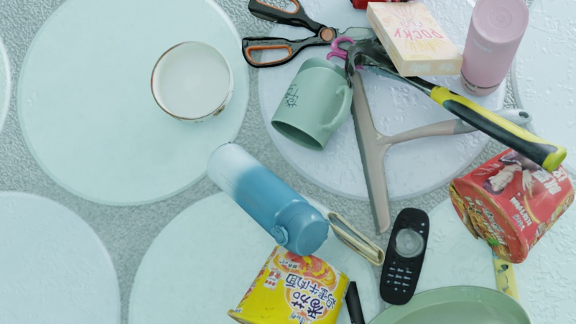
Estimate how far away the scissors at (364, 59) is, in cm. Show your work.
Opposite edges: (330, 44), (412, 83)
Physical size across the view ≈ 12.7 cm
Apparent size = sqrt((412 - 330)^2 + (83 - 44)^2) = 91 px
Focal length ≈ 660 px
Distance = focal length * physical size / apparent size = 660 * 12.7 / 91 = 92.1 cm
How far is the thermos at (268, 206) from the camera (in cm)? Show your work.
Opposite edges: (212, 153), (320, 246)
Physical size across the view ≈ 18.4 cm
Apparent size = sqrt((320 - 212)^2 + (246 - 153)^2) = 143 px
Distance = focal length * physical size / apparent size = 660 * 18.4 / 143 = 84.9 cm
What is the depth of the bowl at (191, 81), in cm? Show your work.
Opposite edges: (150, 81), (233, 81)
Physical size across the view ≈ 11.8 cm
Apparent size = 233 - 150 = 83 px
Distance = focal length * physical size / apparent size = 660 * 11.8 / 83 = 93.8 cm
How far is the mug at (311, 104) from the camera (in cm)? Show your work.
Opposite edges: (339, 66), (294, 142)
Physical size across the view ≈ 12.0 cm
Apparent size = sqrt((339 - 294)^2 + (142 - 66)^2) = 88 px
Distance = focal length * physical size / apparent size = 660 * 12.0 / 88 = 90.0 cm
